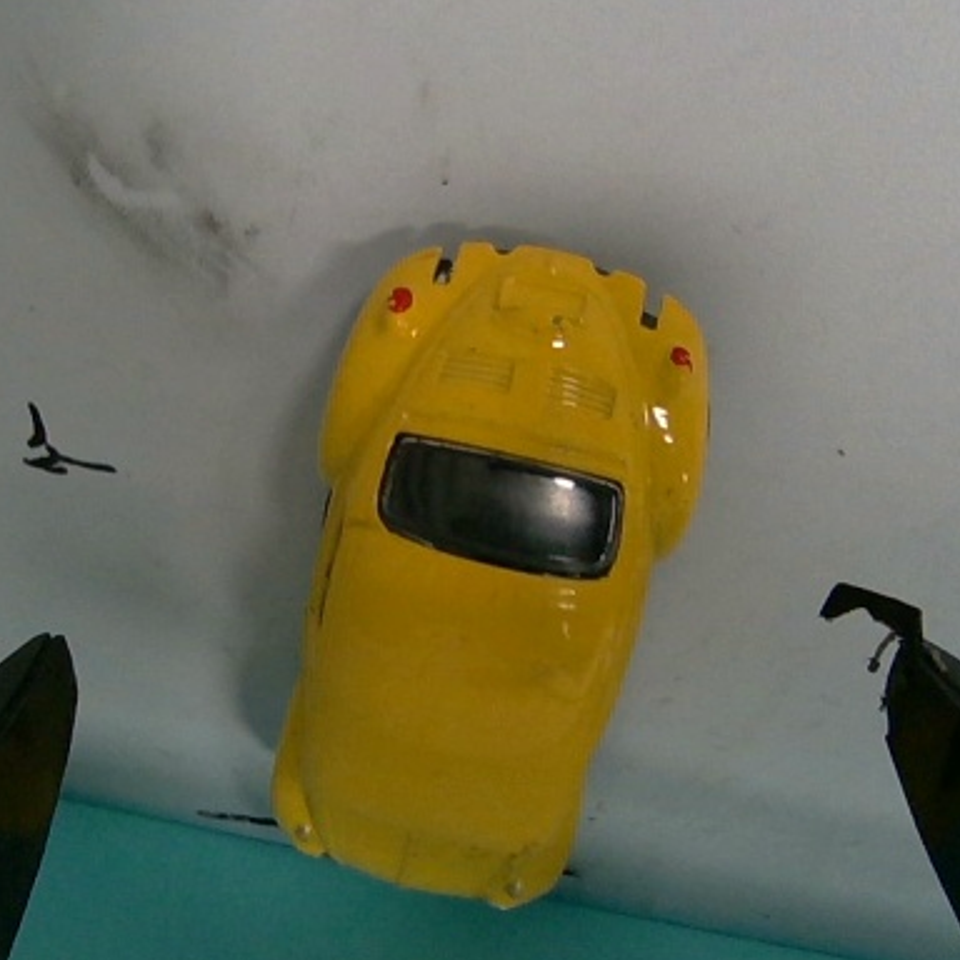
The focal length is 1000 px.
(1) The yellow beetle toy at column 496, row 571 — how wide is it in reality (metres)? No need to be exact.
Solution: ~0.04 m
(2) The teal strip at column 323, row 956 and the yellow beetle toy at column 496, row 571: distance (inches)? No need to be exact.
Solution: ~4 in
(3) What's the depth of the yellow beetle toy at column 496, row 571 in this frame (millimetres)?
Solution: ~107 mm
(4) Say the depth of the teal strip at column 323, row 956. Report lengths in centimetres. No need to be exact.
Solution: ~17 cm
